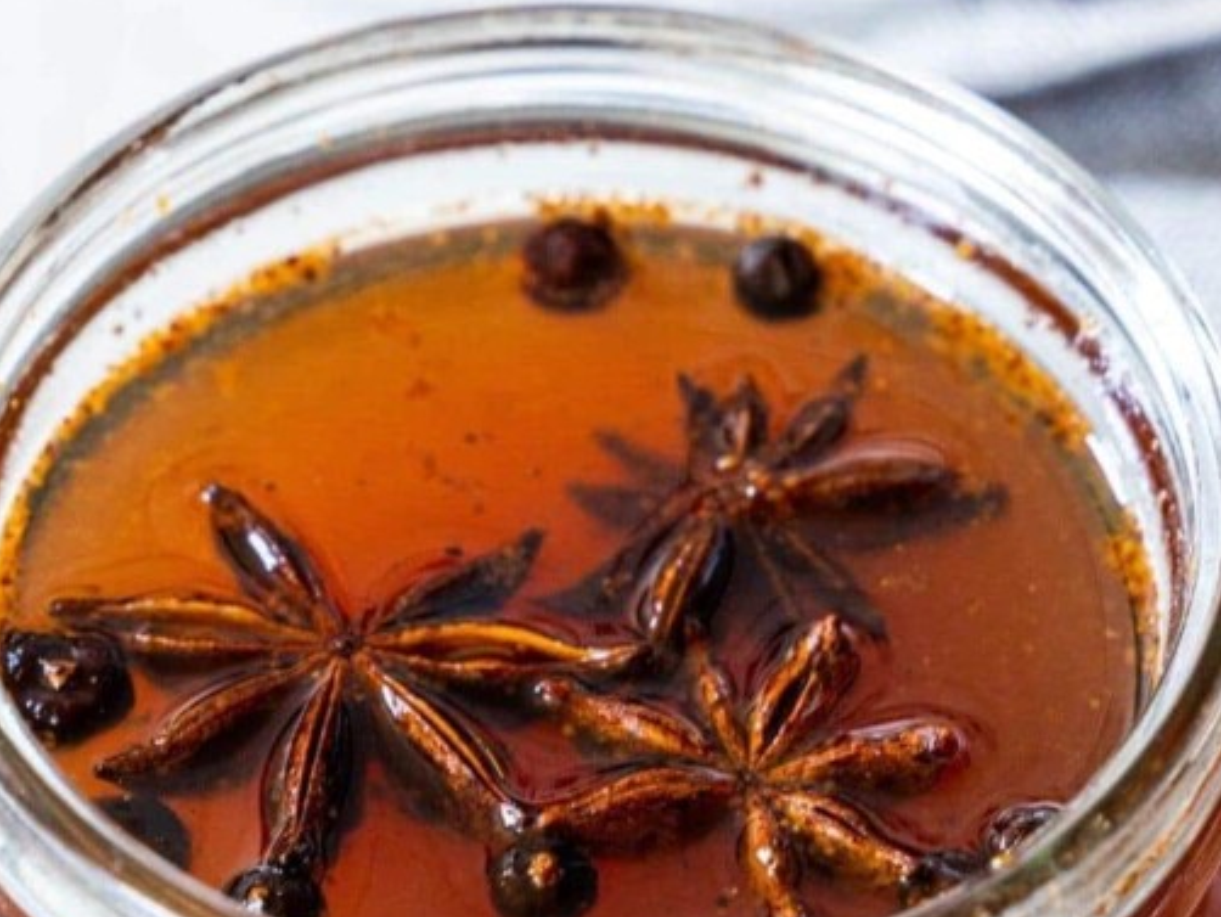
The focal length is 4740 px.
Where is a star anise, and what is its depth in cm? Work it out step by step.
Location: (344, 696)
Endpoints: (57, 614), (631, 662)
Size in the image = sqrt((631 - 57)^2 + (662 - 614)^2) = 576 px
Actual size ≈ 3.7 cm
Depth = focal length * actual size / size in the image = 4740 * 3.7 / 576 = 30.4 cm
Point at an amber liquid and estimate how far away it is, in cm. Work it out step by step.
Location: (494, 463)
Endpoints: (27, 512), (1127, 609)
Size in the image = sqrt((1127 - 27)^2 + (609 - 512)^2) = 1104 px
Actual size ≈ 7.3 cm
Depth = focal length * actual size / size in the image = 4740 * 7.3 / 1104 = 31.3 cm
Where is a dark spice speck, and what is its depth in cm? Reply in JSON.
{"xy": [66, 682], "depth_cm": 29.6}
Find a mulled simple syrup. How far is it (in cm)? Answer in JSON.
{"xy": [577, 597], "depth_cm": 30.6}
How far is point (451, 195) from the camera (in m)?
0.33
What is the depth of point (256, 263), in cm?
32.8
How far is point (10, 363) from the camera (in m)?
0.31
